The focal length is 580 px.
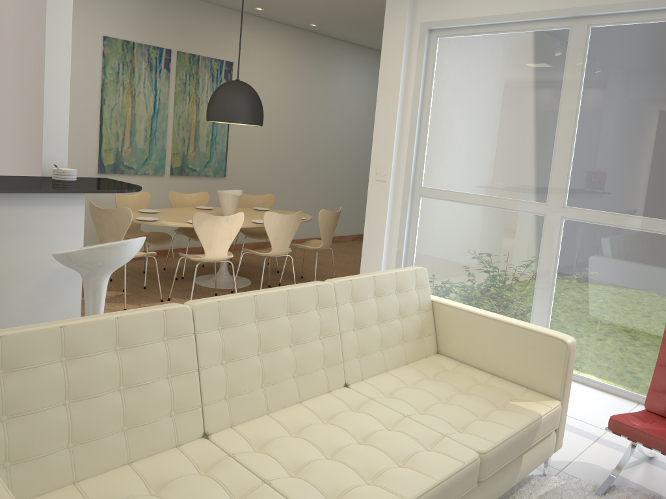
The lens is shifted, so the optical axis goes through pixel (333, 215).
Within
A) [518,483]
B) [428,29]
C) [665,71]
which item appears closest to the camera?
[518,483]

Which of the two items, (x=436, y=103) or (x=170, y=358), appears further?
(x=436, y=103)

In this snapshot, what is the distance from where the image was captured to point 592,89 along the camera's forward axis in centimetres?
414

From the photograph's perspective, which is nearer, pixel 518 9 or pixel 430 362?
pixel 430 362

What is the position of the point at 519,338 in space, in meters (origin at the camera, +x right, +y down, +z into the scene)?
(0.96, 0.63, 2.95)

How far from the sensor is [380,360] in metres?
2.93

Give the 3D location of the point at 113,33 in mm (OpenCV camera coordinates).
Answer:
(-2418, -2008, 6342)

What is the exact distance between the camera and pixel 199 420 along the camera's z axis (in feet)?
7.05

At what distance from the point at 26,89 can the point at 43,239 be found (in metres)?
1.27

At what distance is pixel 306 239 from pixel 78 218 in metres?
5.81

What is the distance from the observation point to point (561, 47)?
4280mm

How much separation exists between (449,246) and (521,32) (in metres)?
1.83

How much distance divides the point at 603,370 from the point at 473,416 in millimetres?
2049

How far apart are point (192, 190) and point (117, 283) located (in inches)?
74.0

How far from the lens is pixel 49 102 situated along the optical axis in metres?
3.63

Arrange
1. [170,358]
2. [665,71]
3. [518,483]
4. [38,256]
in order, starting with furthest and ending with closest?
[665,71], [38,256], [518,483], [170,358]

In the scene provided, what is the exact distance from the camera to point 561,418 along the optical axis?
2.83 meters

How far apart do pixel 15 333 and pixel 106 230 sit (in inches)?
134

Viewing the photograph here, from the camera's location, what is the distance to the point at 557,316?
4.36 meters

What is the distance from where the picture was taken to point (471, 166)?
4822mm

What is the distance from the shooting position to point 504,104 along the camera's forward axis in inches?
181

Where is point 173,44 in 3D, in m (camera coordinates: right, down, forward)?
(-1.90, -2.05, 6.88)

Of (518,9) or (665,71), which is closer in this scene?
(665,71)
